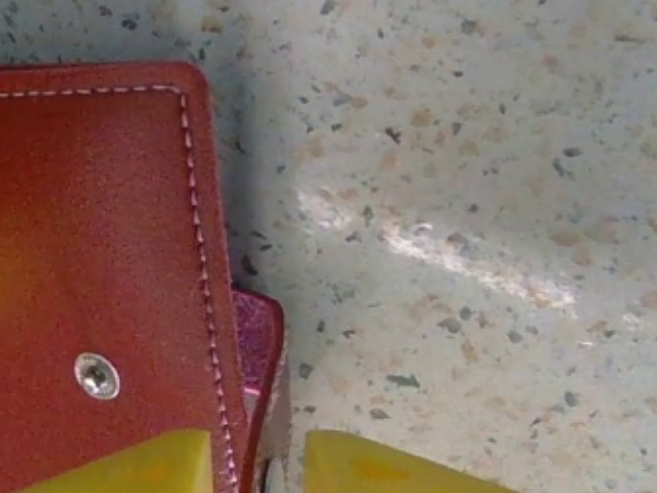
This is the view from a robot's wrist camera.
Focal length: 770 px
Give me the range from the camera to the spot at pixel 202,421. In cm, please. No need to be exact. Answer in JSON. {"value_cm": 13}
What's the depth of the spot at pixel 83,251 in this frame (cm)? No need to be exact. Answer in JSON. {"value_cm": 12}
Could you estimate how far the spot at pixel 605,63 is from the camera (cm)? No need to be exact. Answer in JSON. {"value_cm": 11}
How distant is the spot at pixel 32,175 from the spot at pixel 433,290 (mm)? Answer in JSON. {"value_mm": 68}
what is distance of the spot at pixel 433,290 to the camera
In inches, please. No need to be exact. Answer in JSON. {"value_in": 5}
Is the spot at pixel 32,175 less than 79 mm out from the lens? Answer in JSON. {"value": false}
